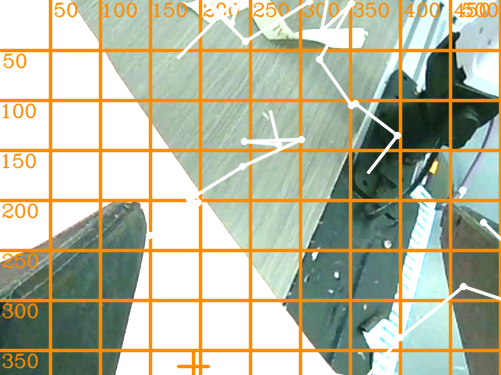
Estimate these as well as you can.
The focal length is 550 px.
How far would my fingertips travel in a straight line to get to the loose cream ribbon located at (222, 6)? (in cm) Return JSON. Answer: {"estimate_cm": 43.4}
